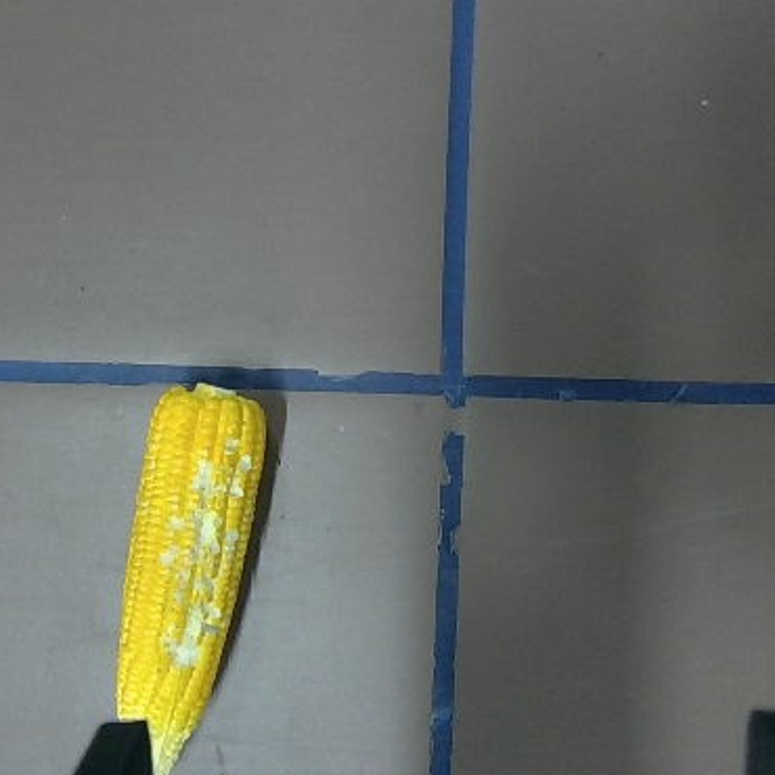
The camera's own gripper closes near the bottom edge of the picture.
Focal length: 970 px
How should the TCP move, along its own three axes, to reach the corn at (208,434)?
Answer: 0.079 m left, then 0.013 m up, then 0.250 m forward
